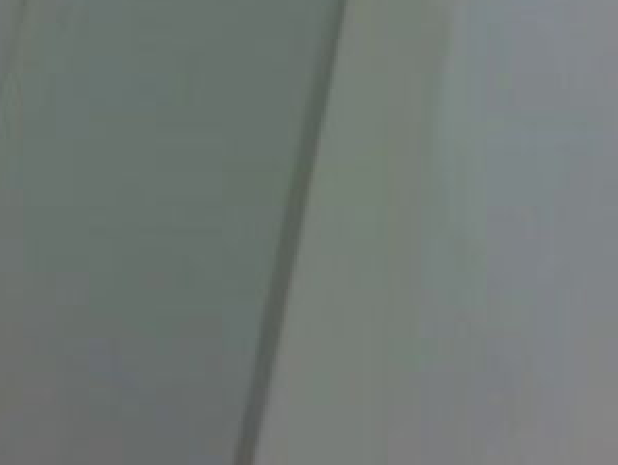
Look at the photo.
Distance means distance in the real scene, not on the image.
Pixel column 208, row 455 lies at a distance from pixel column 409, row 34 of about 0.6 m.
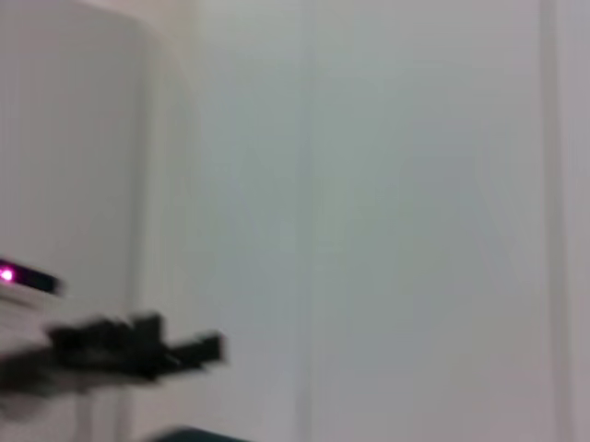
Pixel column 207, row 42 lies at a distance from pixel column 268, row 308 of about 0.5 m.
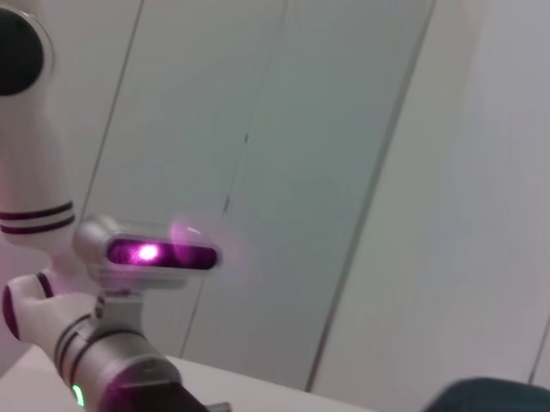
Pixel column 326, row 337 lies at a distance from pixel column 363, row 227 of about 0.4 m.
